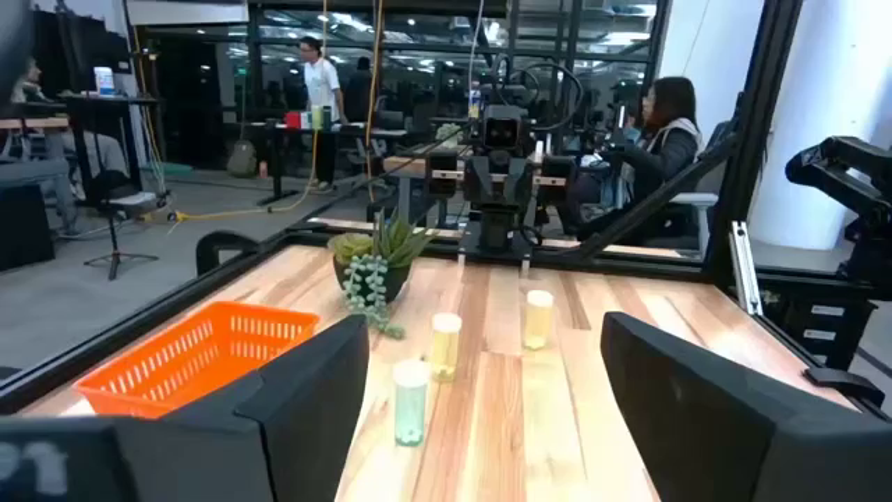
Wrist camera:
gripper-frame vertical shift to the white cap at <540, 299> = 16.9 cm down
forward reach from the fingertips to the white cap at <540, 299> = 37.6 cm
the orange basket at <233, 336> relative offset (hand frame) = 21.8 cm left, 16.5 cm down and 28.1 cm forward
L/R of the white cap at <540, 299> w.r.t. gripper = Right
